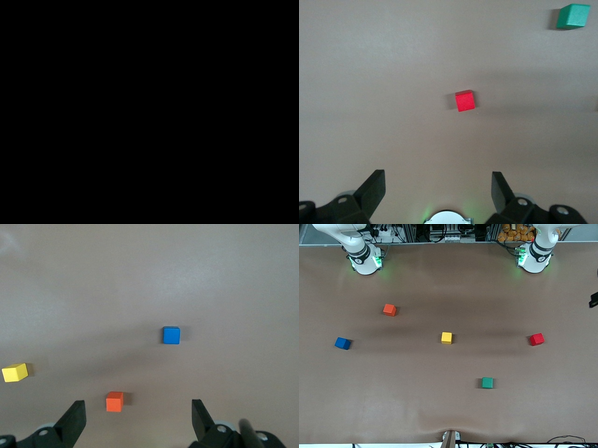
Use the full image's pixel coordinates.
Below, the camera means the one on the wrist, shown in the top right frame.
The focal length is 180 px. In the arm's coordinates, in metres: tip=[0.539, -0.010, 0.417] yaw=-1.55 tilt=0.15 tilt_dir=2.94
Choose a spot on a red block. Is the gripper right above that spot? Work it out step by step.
Red block: at (465, 101)
Where the gripper would land: (451, 103)
Error right in the picture ≈ 0.041 m
Error up in the picture ≈ 0.014 m
Picture right, in the arm's axes = (cos(yaw), sin(yaw)) = (cos(-1.55), sin(-1.55)) = (0.021, -1.000)
Picture up, in the arm's axes = (-sin(yaw), cos(yaw)) = (1.000, 0.021)
Move = error right × picture right + error up × picture up = 0.041 × (0.021, -1.000) + 0.014 × (1.000, 0.021) = (0.015, -0.041) m
Target = tip + move = (0.539, -0.010) + (0.015, -0.041) = (0.554, -0.051) m
Distance to move = √(0.015² + (-0.041)²) = 0.044 m
Lined up (within 0.02 m)? 0.044 ≥ 0.02, so no
